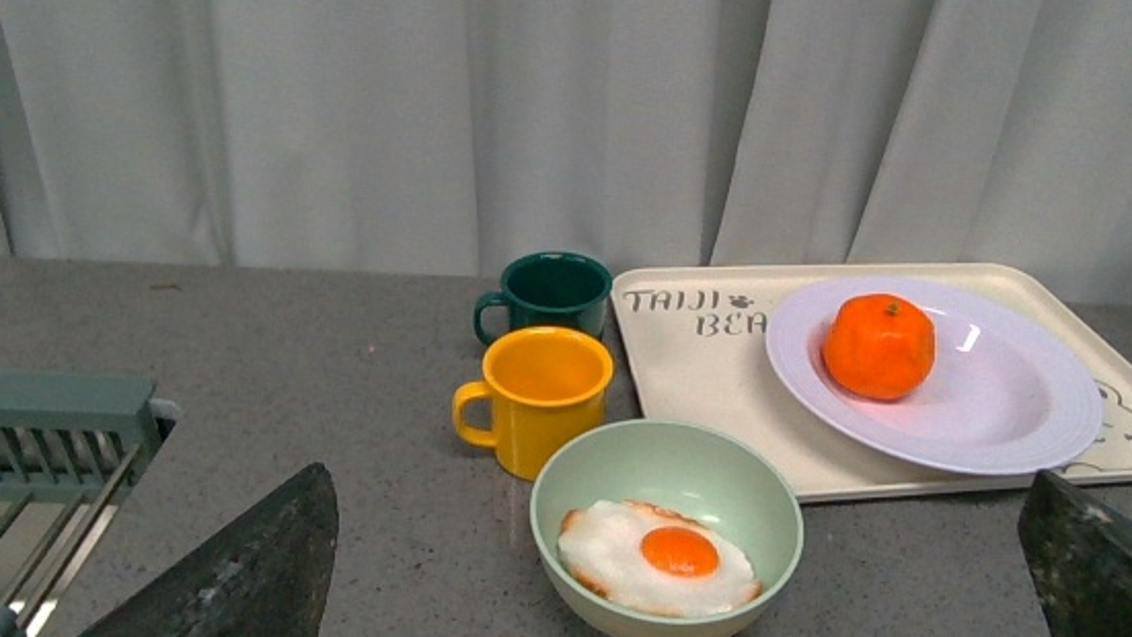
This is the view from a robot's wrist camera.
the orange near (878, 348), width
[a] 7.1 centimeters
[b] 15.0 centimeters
a
